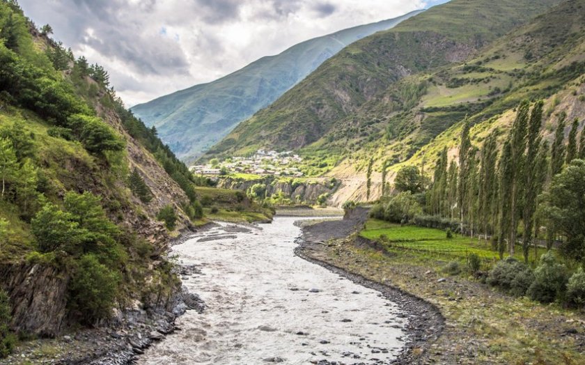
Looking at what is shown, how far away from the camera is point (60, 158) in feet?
113

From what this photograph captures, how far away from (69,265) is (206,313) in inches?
536

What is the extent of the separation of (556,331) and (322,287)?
81.0 feet

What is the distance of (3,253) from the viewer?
70.5 feet

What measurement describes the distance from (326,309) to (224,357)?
1392cm

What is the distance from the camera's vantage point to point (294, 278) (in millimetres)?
52062

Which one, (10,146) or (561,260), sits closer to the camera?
(10,146)

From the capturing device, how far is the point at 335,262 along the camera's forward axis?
64.4 metres

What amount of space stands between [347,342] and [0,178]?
82.1ft

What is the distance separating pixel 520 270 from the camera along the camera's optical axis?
133 feet

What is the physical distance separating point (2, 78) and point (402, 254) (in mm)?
54089

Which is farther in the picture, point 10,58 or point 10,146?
point 10,58

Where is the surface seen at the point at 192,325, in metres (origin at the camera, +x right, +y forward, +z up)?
(-7.50, 31.67, -10.74)

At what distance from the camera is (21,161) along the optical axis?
95.9ft

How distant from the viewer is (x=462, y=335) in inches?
1141

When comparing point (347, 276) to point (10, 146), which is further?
point (347, 276)

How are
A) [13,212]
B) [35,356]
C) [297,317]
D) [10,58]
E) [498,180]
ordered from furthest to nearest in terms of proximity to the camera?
[498,180] → [10,58] → [297,317] → [13,212] → [35,356]

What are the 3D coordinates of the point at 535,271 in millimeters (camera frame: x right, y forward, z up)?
(21627, 37594, -7912)

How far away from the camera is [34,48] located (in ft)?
233

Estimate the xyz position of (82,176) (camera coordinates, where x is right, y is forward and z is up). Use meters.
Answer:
(-17.68, 35.53, 0.50)

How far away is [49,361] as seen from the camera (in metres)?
20.2

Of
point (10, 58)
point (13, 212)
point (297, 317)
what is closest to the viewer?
point (13, 212)

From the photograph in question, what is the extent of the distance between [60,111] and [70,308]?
28.6 meters
